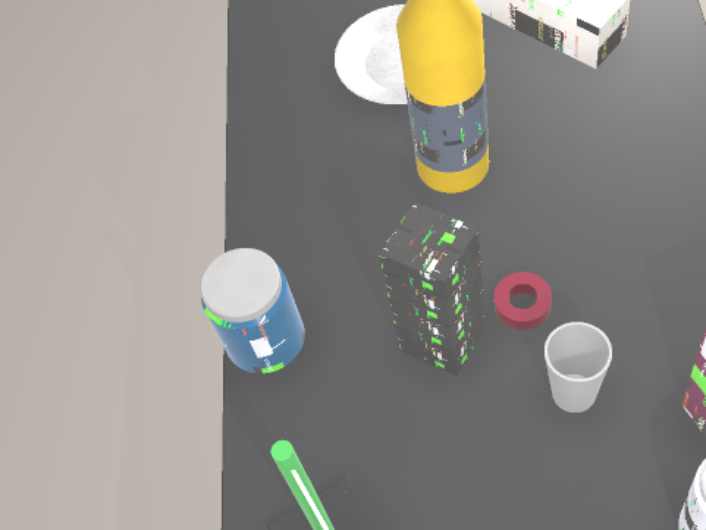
The 3D distance between the cup seen at column 577, row 360 and pixel column 438, row 131 comes to 29.3 cm.
Along the camera's viewing axis, pixel column 464, row 47 is 102.2 cm out.
From where the picture was taken, the cup seen at column 577, row 360 is about 104.0 cm away.
In this image, the depth of pixel column 474, row 212 is roughly 119.5 cm.
From the camera's viewpoint, the closer of pixel column 348, row 78 and pixel column 692, row 383 is pixel column 692, row 383.
